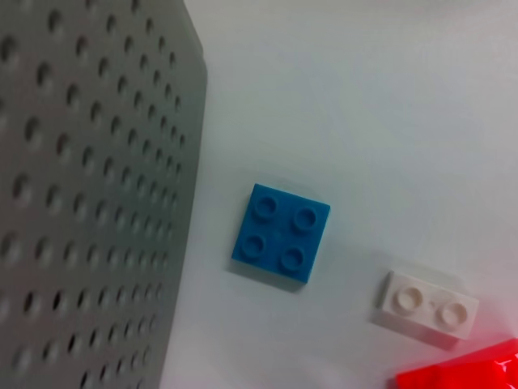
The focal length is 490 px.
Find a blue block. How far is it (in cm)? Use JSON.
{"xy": [283, 226], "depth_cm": 19.0}
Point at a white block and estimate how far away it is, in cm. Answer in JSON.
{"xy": [447, 311], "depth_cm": 17.7}
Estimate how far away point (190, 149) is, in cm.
18.3
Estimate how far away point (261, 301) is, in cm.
19.6
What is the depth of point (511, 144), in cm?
19.2
